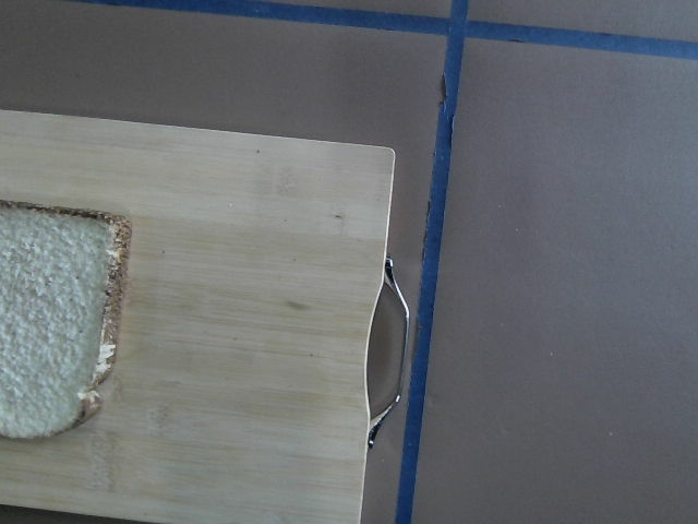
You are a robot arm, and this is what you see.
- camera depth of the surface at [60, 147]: 30.9 centimetres
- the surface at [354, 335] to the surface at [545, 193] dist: 14.8 centimetres
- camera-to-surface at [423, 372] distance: 31.8 centimetres
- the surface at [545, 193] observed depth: 31.4 centimetres
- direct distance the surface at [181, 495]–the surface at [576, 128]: 33.4 centimetres
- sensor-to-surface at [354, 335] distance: 30.9 centimetres
